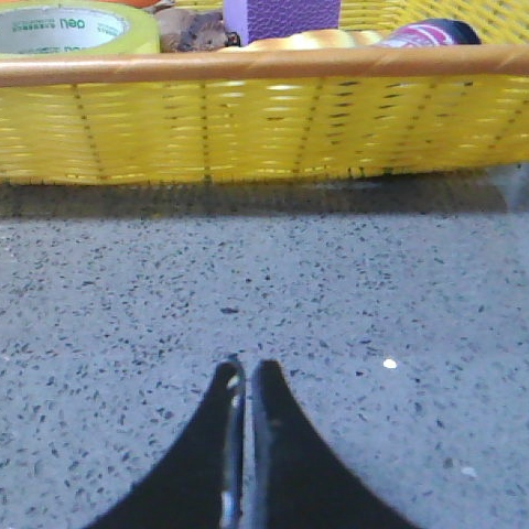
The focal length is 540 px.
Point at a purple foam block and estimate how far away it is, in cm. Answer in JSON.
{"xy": [254, 19], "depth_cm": 31.4}
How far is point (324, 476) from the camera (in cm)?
7.3
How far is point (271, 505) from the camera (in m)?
0.07
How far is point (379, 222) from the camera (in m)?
0.23
